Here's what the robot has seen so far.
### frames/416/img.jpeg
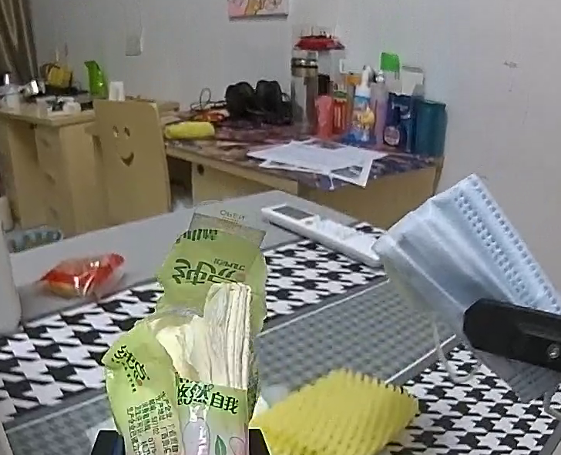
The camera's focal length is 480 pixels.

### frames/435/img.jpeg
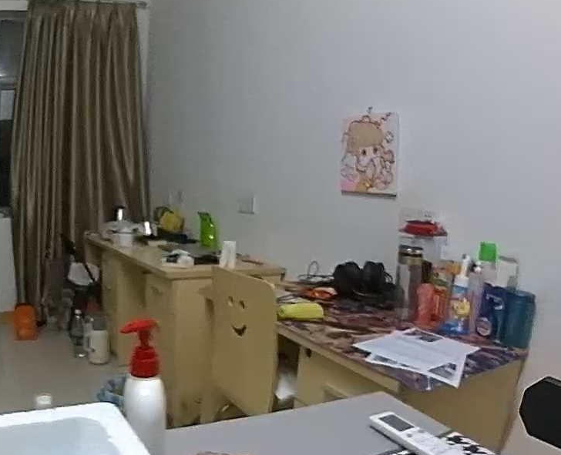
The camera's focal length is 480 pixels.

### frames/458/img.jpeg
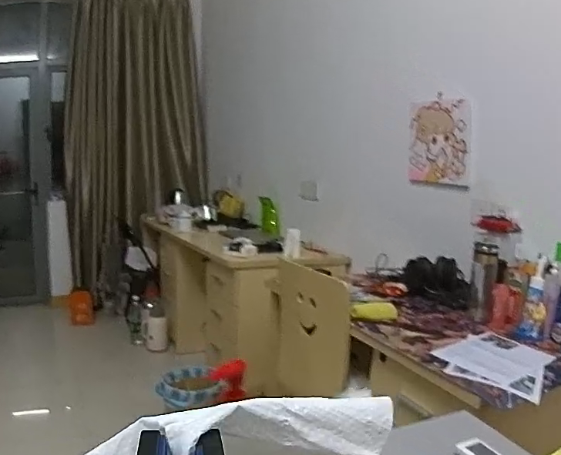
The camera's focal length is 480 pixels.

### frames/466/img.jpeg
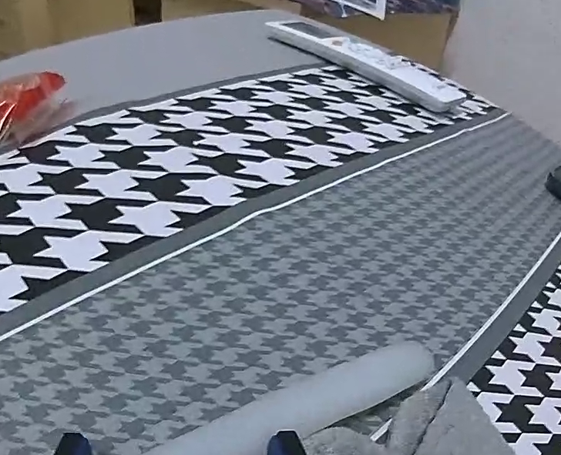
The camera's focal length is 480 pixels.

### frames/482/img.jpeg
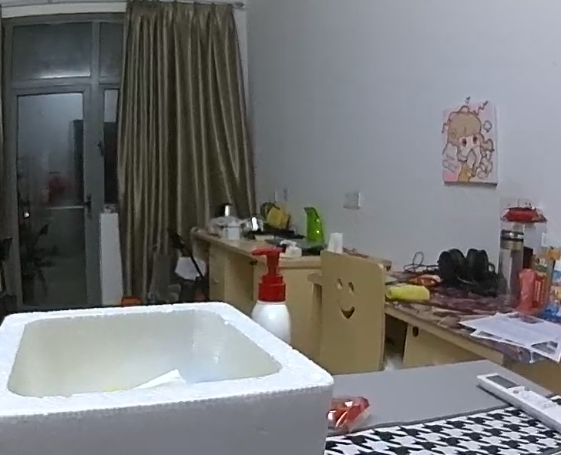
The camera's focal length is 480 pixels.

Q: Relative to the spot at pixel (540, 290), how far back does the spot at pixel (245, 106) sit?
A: 280.6 cm
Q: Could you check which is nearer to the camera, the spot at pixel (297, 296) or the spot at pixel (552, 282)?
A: The spot at pixel (552, 282)
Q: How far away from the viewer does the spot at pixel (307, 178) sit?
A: 306.8 cm
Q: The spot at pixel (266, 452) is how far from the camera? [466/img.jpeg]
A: 11.9 cm
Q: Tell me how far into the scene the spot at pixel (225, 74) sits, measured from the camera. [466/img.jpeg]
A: 34.2 cm
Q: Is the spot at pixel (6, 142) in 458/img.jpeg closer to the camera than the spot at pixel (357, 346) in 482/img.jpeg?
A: No
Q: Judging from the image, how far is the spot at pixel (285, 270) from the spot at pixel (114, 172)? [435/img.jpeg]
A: 214.7 cm
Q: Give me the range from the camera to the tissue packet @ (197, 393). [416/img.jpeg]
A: 9.8 cm
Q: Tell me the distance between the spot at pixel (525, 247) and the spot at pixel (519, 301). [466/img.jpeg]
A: 4.8 cm
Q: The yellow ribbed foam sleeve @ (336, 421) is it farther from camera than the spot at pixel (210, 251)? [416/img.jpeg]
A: Yes
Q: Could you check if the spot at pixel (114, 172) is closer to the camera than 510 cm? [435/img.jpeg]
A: Yes
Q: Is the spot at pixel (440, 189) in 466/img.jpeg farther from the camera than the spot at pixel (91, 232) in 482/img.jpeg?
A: No
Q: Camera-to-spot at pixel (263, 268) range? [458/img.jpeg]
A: 184.8 cm
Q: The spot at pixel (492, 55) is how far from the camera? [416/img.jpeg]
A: 106.2 cm
